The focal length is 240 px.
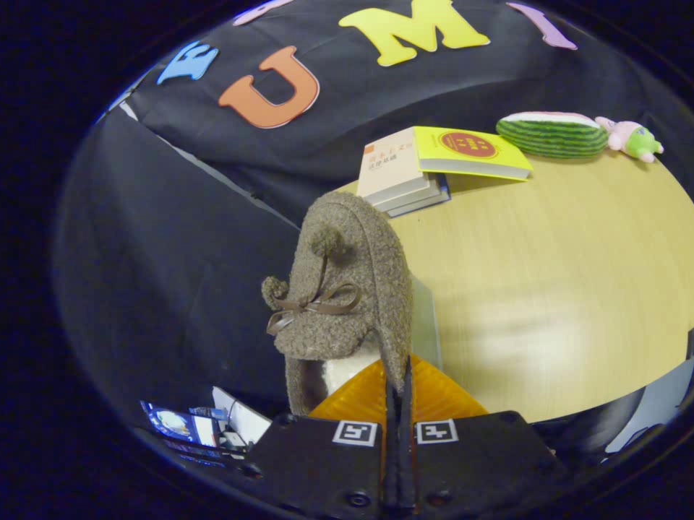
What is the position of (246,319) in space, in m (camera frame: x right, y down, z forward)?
(-0.451, 0.286, 0.948)

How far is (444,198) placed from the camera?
0.519m

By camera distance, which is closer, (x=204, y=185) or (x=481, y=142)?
(x=481, y=142)

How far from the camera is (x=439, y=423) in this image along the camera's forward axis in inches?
2.28

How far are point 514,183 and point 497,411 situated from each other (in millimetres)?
555

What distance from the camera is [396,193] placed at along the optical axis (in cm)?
50.4

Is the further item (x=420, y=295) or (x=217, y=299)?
(x=217, y=299)

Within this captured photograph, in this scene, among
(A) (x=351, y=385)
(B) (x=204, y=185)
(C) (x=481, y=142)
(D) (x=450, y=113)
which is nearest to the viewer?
(A) (x=351, y=385)

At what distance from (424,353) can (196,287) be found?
2.922ft

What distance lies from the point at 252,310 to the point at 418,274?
78.4cm

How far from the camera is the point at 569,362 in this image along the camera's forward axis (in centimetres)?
20.3

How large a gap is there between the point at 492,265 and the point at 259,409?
120.8 centimetres

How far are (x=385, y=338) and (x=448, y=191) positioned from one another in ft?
1.752

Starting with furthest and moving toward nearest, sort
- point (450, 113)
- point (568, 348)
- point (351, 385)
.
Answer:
point (450, 113)
point (568, 348)
point (351, 385)

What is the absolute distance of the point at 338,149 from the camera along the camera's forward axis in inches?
29.31

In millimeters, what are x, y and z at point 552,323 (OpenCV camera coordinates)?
(319, 116, 257)

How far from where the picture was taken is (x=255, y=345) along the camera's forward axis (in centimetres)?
95.2

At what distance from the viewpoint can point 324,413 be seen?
0.262ft

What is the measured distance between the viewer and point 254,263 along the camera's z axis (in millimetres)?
1006

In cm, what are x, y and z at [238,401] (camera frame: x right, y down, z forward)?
(-48.1, 62.1, 71.3)

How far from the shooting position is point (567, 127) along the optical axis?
0.824 feet

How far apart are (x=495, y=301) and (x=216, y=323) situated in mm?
984

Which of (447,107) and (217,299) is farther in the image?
(217,299)
